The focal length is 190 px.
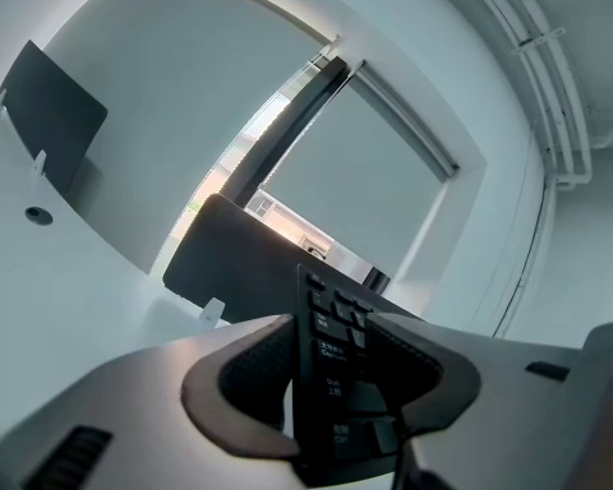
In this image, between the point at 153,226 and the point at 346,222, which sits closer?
the point at 153,226

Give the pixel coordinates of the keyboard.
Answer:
[336, 407]

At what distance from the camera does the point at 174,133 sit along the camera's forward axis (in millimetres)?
458

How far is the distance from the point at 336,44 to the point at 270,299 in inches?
36.47

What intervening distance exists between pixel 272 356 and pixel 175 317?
37.2cm

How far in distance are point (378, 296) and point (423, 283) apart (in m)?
0.342

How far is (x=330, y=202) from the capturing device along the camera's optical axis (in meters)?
0.671

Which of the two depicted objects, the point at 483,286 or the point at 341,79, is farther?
the point at 483,286

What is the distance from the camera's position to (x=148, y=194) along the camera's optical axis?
477mm

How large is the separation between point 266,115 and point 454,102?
72.3cm

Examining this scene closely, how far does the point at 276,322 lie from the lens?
8.8 cm

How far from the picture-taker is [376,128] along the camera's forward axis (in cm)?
65.1

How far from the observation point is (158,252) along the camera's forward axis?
0.516 m

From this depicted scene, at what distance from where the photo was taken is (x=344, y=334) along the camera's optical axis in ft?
0.344

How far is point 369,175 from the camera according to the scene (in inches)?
26.94

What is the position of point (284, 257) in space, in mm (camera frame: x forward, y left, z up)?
(402, 47, -26)

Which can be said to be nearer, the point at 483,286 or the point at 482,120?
the point at 482,120

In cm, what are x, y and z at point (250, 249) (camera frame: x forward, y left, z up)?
(38.6, 11.2, -1.0)
